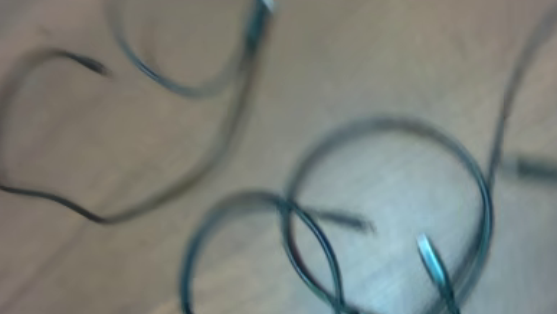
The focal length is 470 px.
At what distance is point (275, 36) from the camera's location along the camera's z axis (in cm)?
40.4

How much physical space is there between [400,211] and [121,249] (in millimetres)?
235

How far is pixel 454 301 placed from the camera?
11.48 inches

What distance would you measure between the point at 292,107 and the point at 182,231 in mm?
134

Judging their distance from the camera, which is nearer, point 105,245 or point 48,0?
point 105,245

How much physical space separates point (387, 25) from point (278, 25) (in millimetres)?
94

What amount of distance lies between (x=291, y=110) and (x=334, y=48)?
61 mm

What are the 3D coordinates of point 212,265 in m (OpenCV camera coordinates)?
(-0.051, 0.085, 0.364)

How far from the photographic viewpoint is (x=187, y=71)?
16.84 inches

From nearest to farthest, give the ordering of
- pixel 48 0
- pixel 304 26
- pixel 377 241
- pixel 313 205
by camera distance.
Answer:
pixel 377 241, pixel 313 205, pixel 304 26, pixel 48 0

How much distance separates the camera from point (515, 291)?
280 mm

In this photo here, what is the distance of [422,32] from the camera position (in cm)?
35.6

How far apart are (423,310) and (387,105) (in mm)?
150

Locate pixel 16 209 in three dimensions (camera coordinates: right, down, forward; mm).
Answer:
(-246, 50, 456)

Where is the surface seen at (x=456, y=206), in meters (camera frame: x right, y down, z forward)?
(0.122, 0.034, 0.309)

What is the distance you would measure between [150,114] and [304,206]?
172mm

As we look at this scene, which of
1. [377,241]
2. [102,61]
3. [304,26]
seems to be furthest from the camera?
[102,61]

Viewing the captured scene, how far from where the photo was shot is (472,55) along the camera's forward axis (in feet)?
1.10

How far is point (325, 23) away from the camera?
390 mm

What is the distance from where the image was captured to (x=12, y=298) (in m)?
0.43

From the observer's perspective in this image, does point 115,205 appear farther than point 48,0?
No

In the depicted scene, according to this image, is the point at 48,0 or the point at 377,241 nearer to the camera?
the point at 377,241

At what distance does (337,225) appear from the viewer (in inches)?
13.23
